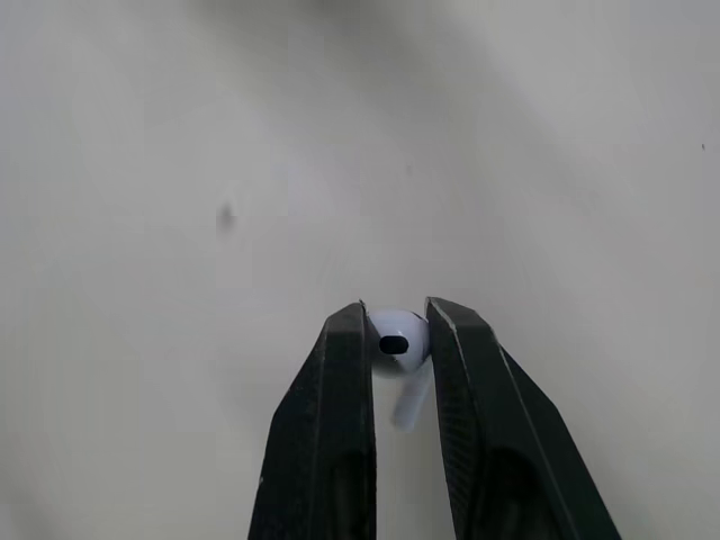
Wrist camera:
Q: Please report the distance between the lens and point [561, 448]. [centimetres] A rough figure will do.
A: 6 centimetres
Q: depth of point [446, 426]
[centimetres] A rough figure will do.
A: 8 centimetres
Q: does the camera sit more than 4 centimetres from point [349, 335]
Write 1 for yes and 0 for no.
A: 1
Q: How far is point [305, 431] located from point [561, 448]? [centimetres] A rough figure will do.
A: 4 centimetres
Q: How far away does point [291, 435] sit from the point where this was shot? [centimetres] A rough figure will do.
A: 6 centimetres
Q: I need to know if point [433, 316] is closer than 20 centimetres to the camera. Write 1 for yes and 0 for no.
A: 1
